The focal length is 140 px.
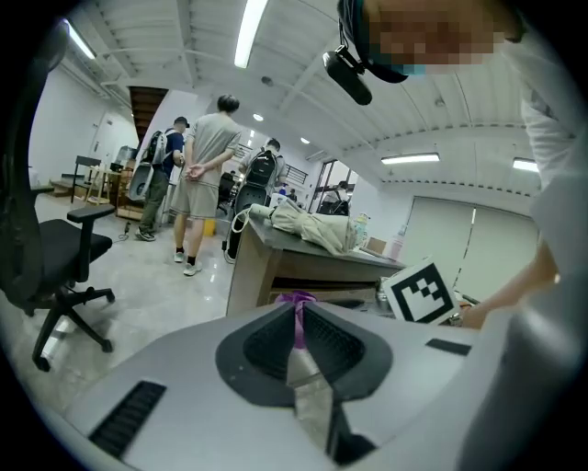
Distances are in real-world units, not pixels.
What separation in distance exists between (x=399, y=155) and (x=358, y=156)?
1291mm

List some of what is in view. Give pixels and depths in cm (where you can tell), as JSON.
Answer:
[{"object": "cabinet", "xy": [276, 267], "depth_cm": 22.3}, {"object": "cloth", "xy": [296, 300]}]

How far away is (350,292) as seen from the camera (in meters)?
0.35

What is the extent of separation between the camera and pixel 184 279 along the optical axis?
97.2cm

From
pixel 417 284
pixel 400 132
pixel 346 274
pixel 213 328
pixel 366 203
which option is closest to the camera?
pixel 213 328

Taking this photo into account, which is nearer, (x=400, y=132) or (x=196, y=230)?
(x=196, y=230)

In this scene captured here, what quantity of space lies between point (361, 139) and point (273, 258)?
307.1cm

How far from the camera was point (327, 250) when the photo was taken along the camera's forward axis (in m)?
0.27

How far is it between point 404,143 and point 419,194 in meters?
1.97

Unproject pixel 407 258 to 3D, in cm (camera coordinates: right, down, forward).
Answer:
(305.8, 65.9, 317.2)

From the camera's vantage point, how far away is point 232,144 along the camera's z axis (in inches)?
41.24

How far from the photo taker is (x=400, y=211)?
3.55 metres

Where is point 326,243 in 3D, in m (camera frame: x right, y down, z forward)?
(0.058, 0.018, 0.257)

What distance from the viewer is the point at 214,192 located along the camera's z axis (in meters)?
1.10

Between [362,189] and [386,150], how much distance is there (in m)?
2.47

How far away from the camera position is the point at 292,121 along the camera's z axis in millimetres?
2465

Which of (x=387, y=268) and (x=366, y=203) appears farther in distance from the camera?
(x=366, y=203)

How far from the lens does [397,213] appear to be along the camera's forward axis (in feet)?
11.86
